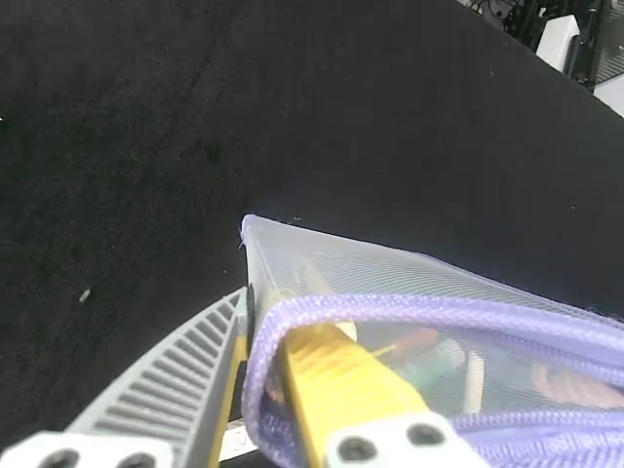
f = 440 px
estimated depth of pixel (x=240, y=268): 28.9 cm
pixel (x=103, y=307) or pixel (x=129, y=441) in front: pixel (x=129, y=441)
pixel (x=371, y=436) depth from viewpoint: 7.4 cm
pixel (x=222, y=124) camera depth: 29.5 cm
